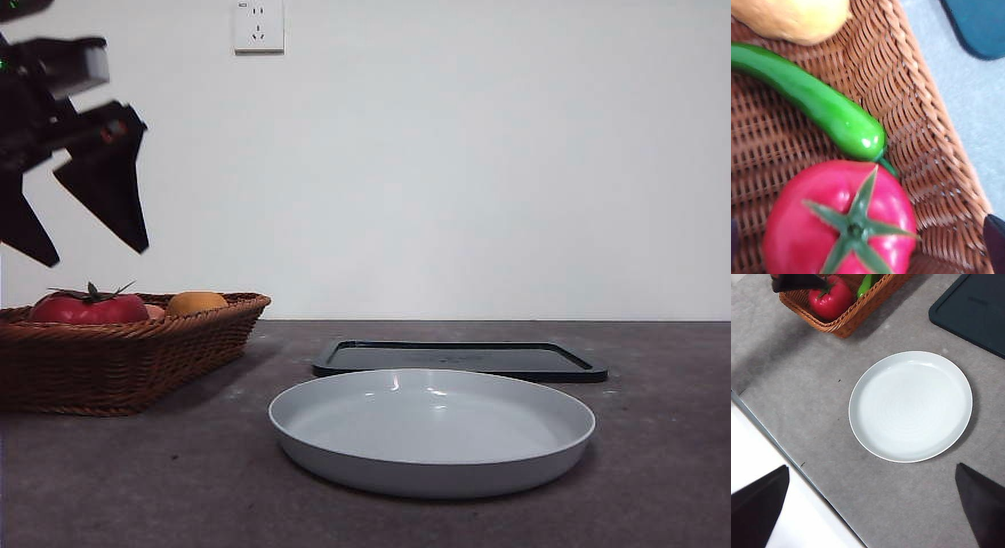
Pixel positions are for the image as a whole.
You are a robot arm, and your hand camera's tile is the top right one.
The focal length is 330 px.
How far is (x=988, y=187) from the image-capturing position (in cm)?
25.2

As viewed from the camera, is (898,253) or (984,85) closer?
(898,253)

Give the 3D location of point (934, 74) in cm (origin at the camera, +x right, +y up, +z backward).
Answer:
(5.4, 5.0, -27.4)

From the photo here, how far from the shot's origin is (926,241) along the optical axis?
8.37 inches

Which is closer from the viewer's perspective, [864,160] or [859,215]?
[859,215]

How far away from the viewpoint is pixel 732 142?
22.9 cm

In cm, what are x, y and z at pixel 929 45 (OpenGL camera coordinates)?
(5.1, 7.6, -28.1)

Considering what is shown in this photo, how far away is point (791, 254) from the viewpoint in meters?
0.151

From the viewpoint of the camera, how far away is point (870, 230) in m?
0.156

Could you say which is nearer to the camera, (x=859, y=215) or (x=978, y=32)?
(x=859, y=215)

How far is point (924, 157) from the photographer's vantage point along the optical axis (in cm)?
20.4

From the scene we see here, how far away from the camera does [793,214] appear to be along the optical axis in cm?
15.5

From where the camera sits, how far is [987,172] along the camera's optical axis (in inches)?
10.05

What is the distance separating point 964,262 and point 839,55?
16.8 centimetres

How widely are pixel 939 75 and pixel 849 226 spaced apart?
0.164 metres
